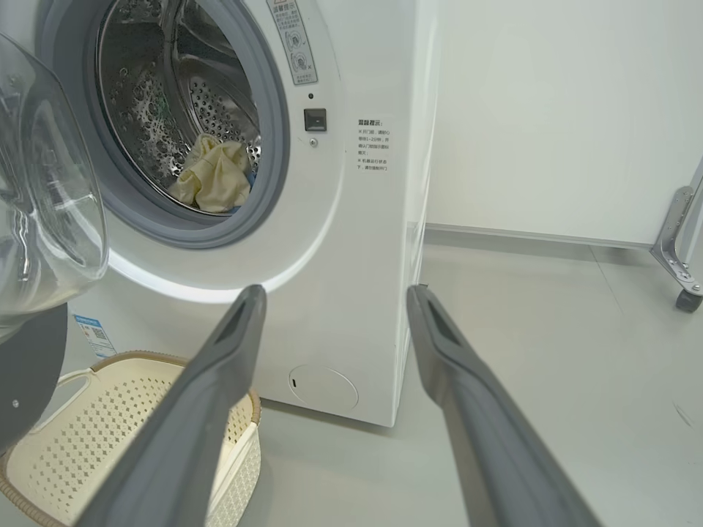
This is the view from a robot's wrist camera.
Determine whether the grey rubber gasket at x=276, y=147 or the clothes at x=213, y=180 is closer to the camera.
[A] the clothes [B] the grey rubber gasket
[B]

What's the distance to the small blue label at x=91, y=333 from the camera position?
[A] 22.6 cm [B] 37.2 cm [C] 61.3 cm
[C]

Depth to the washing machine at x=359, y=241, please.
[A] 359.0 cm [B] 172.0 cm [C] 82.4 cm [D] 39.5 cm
[D]

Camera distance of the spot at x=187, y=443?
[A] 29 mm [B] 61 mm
[B]

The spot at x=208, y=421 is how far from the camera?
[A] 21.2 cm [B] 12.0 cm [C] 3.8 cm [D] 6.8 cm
[D]

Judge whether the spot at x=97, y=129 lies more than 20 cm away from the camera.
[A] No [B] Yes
[B]

